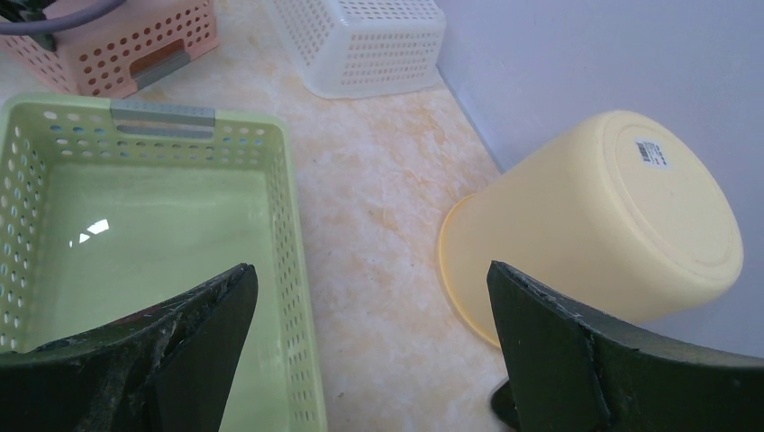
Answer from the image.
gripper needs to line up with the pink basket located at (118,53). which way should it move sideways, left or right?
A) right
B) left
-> B)
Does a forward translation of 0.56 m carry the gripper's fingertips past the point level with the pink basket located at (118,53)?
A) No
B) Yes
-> B)
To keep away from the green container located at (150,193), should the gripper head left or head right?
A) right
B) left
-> A)
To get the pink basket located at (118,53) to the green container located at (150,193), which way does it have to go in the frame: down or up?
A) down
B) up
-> A)
